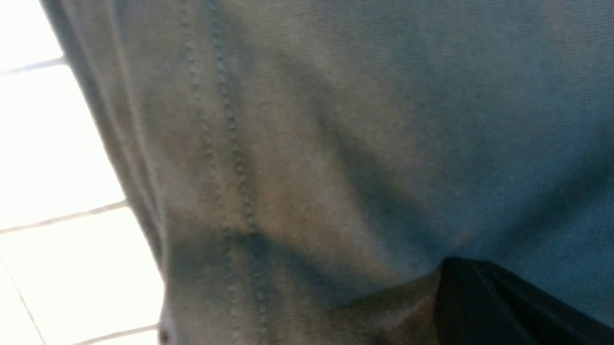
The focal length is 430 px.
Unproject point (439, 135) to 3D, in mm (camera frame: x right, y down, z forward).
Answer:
(29, -9, 97)

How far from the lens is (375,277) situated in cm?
10.1

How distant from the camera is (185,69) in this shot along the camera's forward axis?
93 mm

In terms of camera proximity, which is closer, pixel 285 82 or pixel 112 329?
pixel 285 82

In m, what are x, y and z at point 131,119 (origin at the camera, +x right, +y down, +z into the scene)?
(-0.040, -0.013, 0.098)

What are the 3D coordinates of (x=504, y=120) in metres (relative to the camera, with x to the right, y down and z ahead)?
(0.044, -0.013, 0.097)

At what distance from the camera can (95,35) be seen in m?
0.096

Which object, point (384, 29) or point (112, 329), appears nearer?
point (384, 29)

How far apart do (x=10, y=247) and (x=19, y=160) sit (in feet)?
0.082

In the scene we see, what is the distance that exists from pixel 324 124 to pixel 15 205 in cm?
8.3

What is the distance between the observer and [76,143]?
107mm

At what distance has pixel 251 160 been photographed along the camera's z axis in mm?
95

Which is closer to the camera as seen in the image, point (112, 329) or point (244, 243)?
point (244, 243)

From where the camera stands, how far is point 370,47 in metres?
0.094

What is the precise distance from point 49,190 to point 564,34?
0.420ft

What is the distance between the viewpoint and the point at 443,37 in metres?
0.095

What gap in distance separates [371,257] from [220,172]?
0.039 meters

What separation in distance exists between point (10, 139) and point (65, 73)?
0.023m

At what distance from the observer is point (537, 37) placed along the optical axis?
0.095 metres

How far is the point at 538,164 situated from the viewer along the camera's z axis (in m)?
0.100

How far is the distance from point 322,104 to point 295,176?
1.7 centimetres
